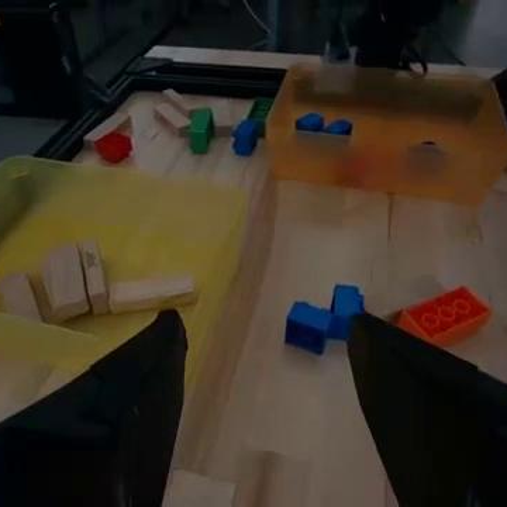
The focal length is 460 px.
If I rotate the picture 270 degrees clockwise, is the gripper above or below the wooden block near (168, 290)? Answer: above
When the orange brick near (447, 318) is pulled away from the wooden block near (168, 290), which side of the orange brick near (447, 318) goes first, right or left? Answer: right
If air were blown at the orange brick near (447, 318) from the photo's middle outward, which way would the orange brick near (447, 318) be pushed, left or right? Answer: right
